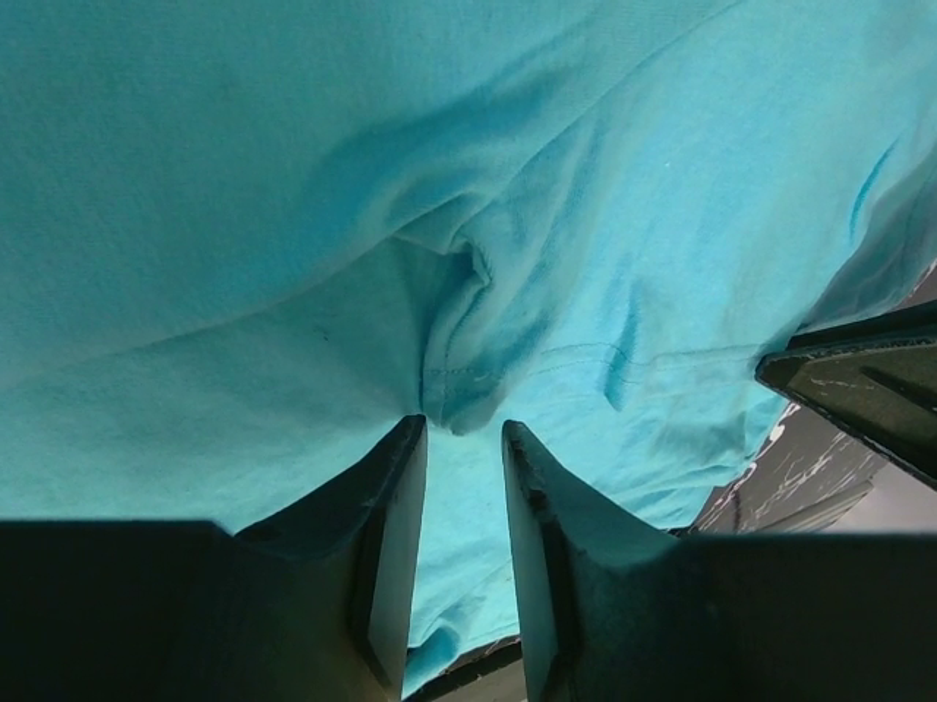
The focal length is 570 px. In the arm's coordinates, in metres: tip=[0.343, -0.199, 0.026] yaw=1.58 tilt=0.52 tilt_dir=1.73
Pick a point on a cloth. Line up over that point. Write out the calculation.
Cloth: pixel (293, 220)
Going straight down, the gripper lands at: (447, 407)
Error right in the image ≈ -0.028 m
Error up in the image ≈ 0.065 m
Image right, in the arm's axes = (cos(yaw), sin(yaw)) = (cos(1.58), sin(1.58)) = (-0.009, 1.000)
Image up, in the arm's axes = (-sin(yaw), cos(yaw)) = (-1.000, -0.009)
Move = error right * image right + error up * image up = -0.028 * (-0.009, 1.000) + 0.065 * (-1.000, -0.009) = (-0.065, -0.029) m
New position = tip + move = (0.343, -0.199) + (-0.065, -0.029) = (0.278, -0.228) m
Length of the move = sqrt((-0.065)^2 + (-0.029)^2) = 0.071 m
Lined up before moving (within 0.02 m)? 0.071 >= 0.02, so no
